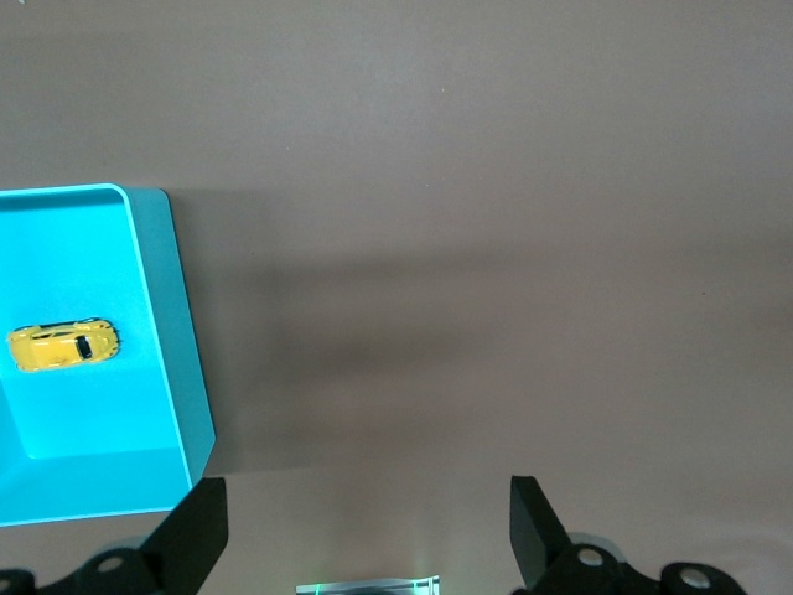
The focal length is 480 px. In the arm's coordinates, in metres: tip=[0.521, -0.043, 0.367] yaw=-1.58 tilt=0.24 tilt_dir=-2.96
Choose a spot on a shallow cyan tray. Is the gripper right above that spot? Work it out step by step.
Shallow cyan tray: at (177, 360)
Spot straight below the gripper: (374, 251)
Gap right in the picture ~ -0.193 m
Gap up in the picture ~ -0.086 m
Picture right, in the arm's axes = (cos(yaw), sin(yaw)) = (cos(-1.58), sin(-1.58)) = (-0.009, -1.000)
Picture up, in the arm's axes = (-sin(yaw), cos(yaw)) = (1.000, -0.009)
Move = gap right * picture right + gap up * picture up = -0.193 * (-0.009, -1.000) + (-0.086) * (1.000, -0.009) = (-0.084, 0.194) m
Goal = tip + move = (0.521, -0.043) + (-0.084, 0.194) = (0.437, 0.151) m
Length of the move = sqrt((-0.084)**2 + 0.194**2) = 0.211 m
Lined up (within 0.02 m)? 0.211 >= 0.02, so no
